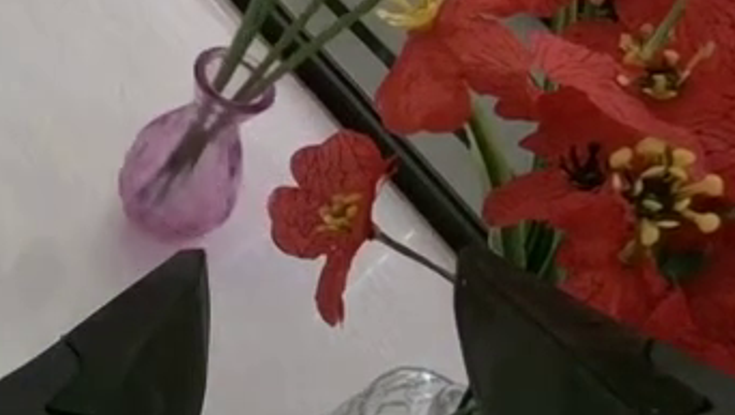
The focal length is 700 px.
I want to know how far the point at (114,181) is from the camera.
365 millimeters
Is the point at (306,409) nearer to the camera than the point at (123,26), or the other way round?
the point at (306,409)
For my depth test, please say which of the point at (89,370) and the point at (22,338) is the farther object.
the point at (22,338)
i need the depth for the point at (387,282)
426 millimeters
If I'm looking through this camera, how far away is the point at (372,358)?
390 millimeters
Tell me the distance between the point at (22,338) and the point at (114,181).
102 millimeters
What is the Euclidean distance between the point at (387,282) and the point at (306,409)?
103 millimeters
